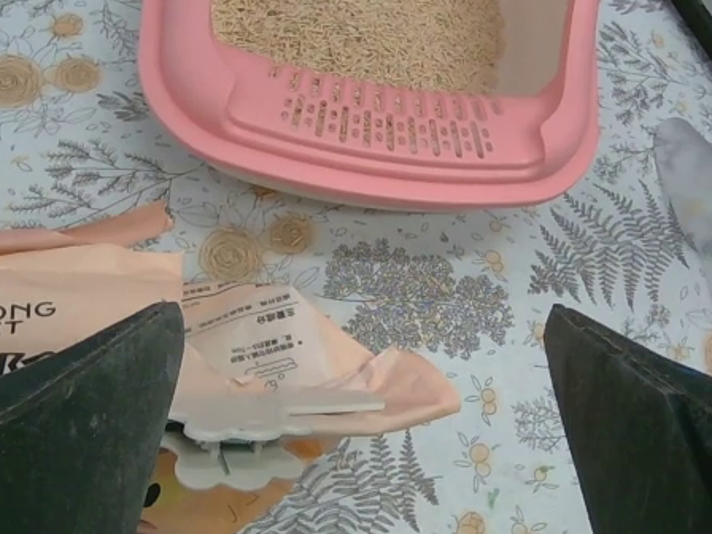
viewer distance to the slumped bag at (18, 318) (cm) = 24.1
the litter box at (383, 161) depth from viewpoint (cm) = 33.7
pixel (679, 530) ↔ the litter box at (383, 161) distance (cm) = 26.8
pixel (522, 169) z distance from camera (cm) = 35.4
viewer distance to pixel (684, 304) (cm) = 46.0
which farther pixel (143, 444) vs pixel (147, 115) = pixel (147, 115)
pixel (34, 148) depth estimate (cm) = 38.8
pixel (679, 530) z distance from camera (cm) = 8.8
